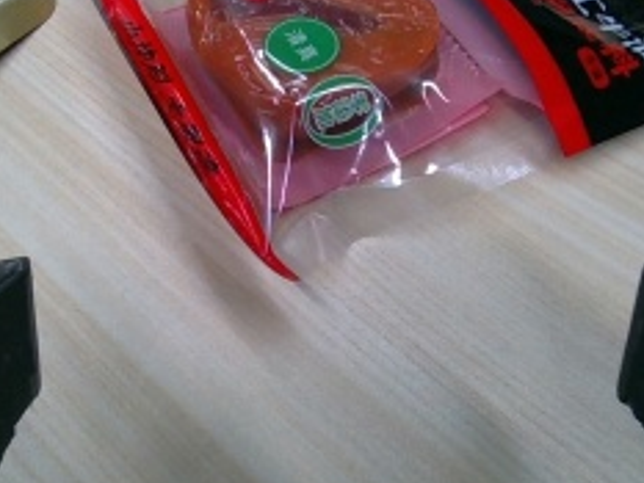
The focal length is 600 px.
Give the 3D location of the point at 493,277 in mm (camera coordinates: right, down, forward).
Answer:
(37, 8, 137)

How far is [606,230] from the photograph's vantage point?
0.478 feet

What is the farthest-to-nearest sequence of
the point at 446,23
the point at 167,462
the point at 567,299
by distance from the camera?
the point at 446,23 → the point at 567,299 → the point at 167,462

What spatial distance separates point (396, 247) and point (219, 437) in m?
0.057

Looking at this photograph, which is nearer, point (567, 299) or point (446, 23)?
point (567, 299)

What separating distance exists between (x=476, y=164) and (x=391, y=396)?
0.063 m

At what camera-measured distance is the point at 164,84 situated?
0.439 ft

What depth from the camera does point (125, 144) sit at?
14.6 centimetres

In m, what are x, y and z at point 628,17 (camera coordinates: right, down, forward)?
(0.085, -0.063, 0.174)

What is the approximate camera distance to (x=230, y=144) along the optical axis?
133 millimetres

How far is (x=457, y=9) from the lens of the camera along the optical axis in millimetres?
160

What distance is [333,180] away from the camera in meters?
0.142

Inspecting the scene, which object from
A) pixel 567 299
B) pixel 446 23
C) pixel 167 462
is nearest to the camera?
pixel 167 462

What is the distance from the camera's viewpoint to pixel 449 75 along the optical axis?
6.06 inches

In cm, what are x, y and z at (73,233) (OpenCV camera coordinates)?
(-5.7, -0.2, 13.3)

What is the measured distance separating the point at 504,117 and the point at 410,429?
8.5 centimetres

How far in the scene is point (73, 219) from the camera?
0.134 meters

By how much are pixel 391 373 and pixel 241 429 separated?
0.105 feet

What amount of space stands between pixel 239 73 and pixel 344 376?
0.072m

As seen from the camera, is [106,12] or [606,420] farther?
[106,12]

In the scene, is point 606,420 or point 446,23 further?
point 446,23

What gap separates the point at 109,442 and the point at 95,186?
0.060 meters

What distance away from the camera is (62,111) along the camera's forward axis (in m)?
0.149
